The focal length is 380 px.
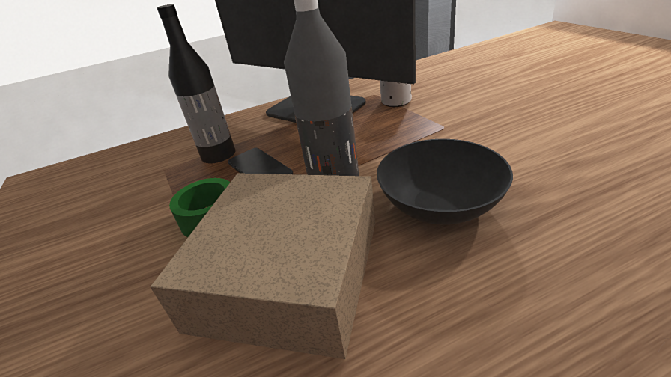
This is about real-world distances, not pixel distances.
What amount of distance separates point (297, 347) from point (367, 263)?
150mm

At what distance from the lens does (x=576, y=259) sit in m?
0.476

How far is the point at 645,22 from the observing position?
1076 millimetres

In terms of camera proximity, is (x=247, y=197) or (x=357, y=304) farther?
(x=247, y=197)

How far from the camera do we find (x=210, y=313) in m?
0.416

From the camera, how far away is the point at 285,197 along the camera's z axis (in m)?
0.513

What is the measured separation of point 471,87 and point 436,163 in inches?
16.22

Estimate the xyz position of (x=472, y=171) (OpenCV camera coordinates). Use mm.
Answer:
(224, -27, 614)

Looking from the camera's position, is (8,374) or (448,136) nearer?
(8,374)

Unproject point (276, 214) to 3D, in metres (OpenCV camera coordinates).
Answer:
(-0.076, 0.033, 0.486)

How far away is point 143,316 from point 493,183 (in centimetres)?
52.8

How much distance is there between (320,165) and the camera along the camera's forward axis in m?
0.584

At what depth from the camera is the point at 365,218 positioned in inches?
19.41

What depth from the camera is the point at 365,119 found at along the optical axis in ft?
2.877

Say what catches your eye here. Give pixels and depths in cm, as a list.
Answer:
- bottle (320,95): 51.6 cm
- monitor (353,24): 76.3 cm
- bowl (444,179): 63.4 cm

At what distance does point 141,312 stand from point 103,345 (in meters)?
0.054

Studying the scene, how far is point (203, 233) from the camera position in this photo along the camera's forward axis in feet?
1.555

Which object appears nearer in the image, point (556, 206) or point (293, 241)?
point (293, 241)
